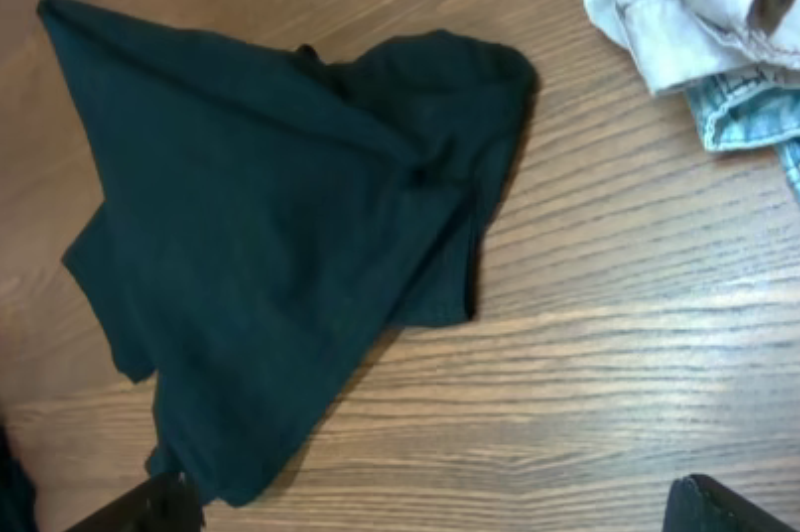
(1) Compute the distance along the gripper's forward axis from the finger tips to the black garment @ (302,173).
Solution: About 317 millimeters.
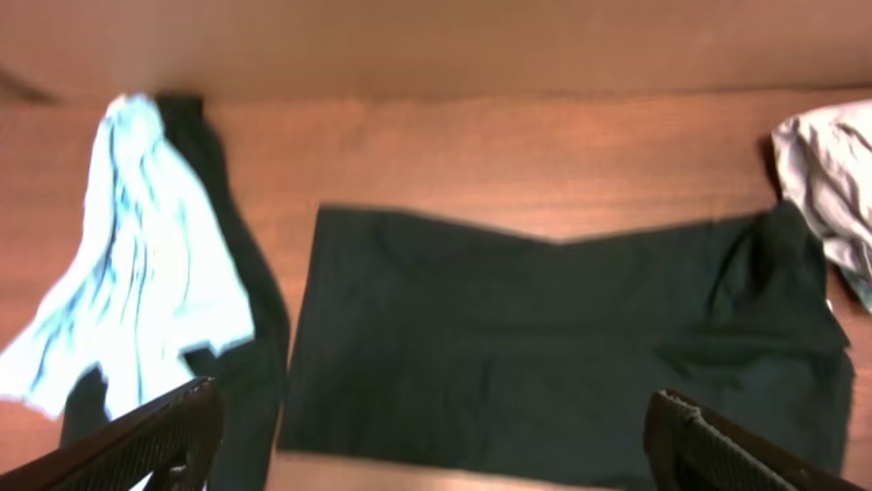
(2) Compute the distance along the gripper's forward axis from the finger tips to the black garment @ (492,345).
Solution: About 336 millimeters.
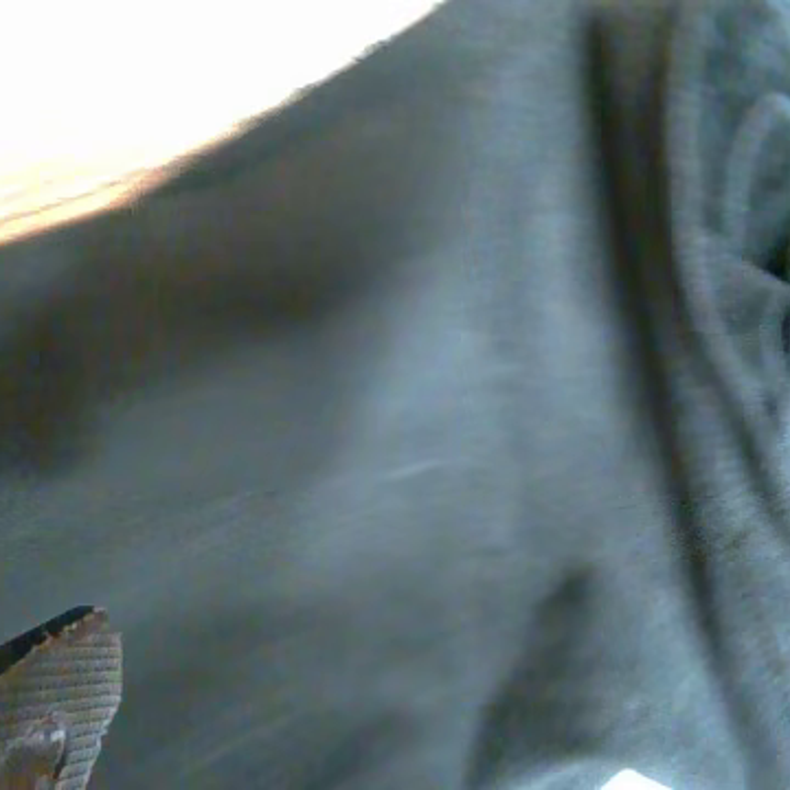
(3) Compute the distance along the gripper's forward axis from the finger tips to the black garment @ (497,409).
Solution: About 79 millimeters.
